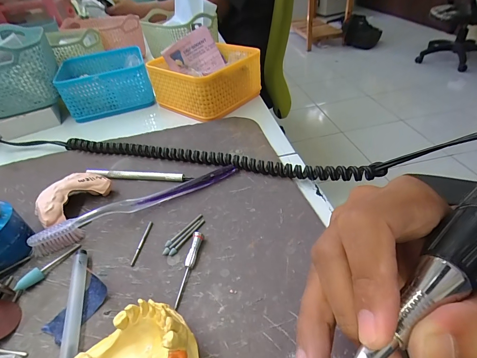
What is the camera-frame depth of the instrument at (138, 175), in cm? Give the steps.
Opposite edges: (90, 173), (192, 177)
Actual size parallel to the image plane ≈ 10.9 cm
Apparent size = √((192 - 90)² + (177 - 173)²) = 102 px
Focal length ≈ 280 px
Distance from the camera = focal length · actual size / apparent size = 280 · 10.9 / 102 = 29.9 cm
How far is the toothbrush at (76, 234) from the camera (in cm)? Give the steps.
Opposite edges: (32, 252), (233, 165)
Actual size parallel to the image plane ≈ 20.3 cm
Apparent size = √((233 - 32)² + (252 - 165)²) = 219 px
Distance from the camera = focal length · actual size / apparent size = 280 · 20.3 / 219 = 26.0 cm
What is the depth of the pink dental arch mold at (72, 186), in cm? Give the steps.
Opposite edges: (39, 221), (110, 179)
Actual size parallel to the image plane ≈ 7.8 cm
Apparent size = √((110 - 39)² + (221 - 179)²) = 82 px
Distance from the camera = focal length · actual size / apparent size = 280 · 7.8 / 82 = 26.6 cm
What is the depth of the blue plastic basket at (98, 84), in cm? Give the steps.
Opposite edges: (58, 93), (147, 72)
Actual size parallel to the image plane ≈ 15.1 cm
Apparent size = √((147 - 58)² + (93 - 72)²) = 91 px
Distance from the camera = focal length · actual size / apparent size = 280 · 15.1 / 91 = 46.5 cm
